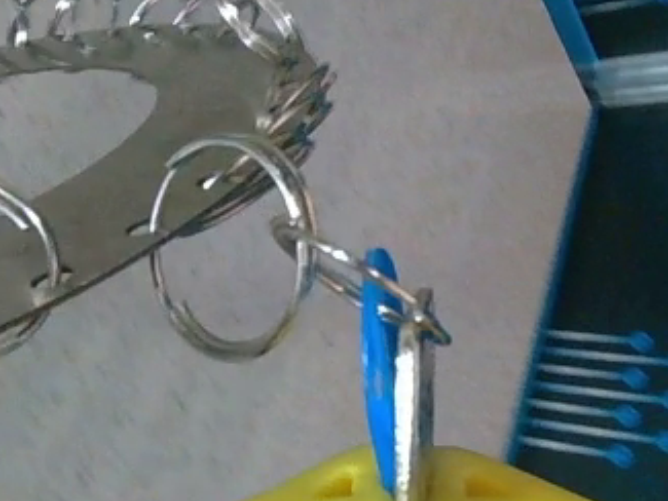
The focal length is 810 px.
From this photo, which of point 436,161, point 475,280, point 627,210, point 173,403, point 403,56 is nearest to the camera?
point 173,403

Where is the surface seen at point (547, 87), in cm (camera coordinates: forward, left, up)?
(77.3, -21.2, 16.2)

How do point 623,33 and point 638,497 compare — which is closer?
point 638,497

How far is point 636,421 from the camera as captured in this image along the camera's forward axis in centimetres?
70.0

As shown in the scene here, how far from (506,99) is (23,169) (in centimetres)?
46.6

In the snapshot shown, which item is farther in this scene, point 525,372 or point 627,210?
point 627,210

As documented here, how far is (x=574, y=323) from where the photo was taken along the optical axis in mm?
784

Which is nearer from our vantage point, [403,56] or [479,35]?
[403,56]

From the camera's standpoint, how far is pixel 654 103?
879 millimetres

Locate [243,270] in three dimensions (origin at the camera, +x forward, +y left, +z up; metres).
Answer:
(0.448, 0.048, -0.010)

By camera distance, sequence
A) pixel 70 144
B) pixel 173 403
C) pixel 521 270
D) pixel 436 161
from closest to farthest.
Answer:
1. pixel 70 144
2. pixel 173 403
3. pixel 436 161
4. pixel 521 270

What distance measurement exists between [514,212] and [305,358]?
0.996 ft

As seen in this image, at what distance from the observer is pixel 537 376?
2.540 feet

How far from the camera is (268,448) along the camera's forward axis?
46.6 cm

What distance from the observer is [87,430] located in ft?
1.230

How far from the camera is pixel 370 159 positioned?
21.30 inches

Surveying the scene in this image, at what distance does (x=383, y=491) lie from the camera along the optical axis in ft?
0.262

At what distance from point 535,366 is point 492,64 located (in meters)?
0.294

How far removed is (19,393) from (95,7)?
6.79 inches

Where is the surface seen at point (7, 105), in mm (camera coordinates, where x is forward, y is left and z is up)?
(340, 134, 60)

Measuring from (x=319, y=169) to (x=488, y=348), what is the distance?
26.1 cm

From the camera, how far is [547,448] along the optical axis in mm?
731

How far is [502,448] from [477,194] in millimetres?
223
